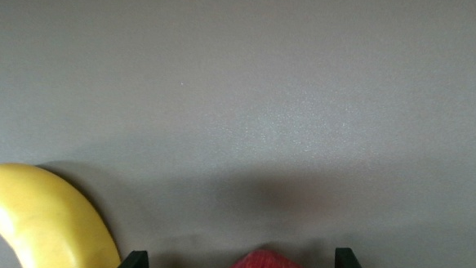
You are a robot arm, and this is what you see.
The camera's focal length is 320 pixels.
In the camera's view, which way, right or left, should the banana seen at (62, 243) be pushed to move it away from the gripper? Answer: left
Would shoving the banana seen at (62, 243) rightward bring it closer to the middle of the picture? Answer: yes
